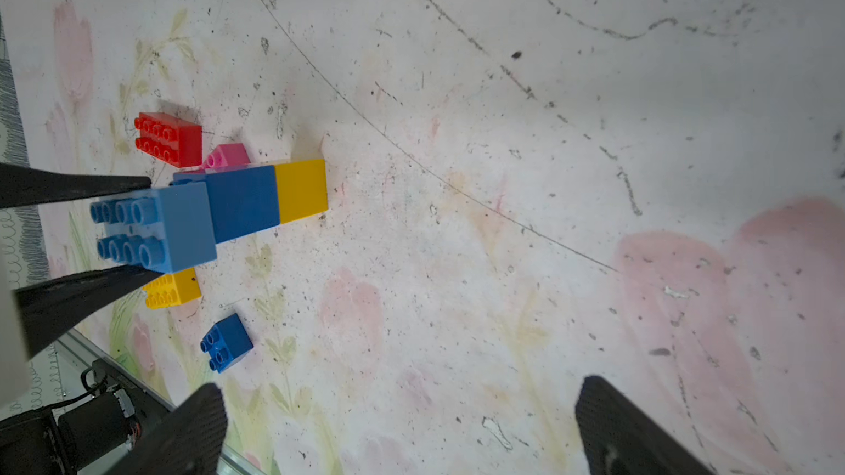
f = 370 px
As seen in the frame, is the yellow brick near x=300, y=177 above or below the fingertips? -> The yellow brick near x=300, y=177 appears above the fingertips in the frame.
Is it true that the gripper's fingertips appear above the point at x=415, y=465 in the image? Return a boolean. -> True.
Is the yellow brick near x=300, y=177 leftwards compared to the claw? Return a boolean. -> True
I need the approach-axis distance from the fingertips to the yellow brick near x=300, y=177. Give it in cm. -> About 13.5 centimetres, forward only.
